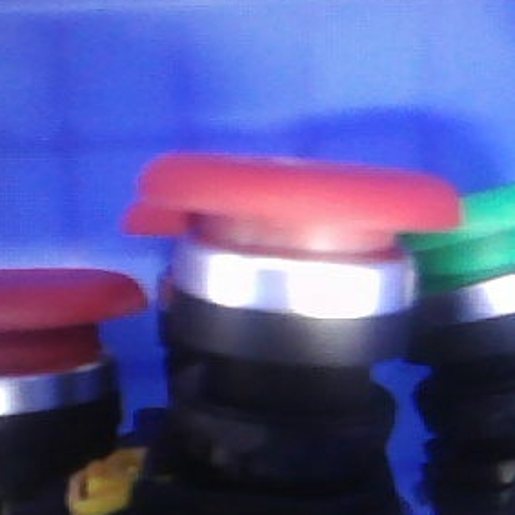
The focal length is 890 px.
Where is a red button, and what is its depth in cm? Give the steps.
Location: (8, 321)
Edge pixels: (11, 270), (11, 373)
Apparent size = 373 - 270 = 103 px
True size ~ 1.5 cm
Distance = focal length * true size / apparent size = 890 * 1.5 / 103 = 13.0 cm
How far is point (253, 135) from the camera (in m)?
0.160
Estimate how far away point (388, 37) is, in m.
0.159
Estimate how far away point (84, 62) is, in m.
0.157
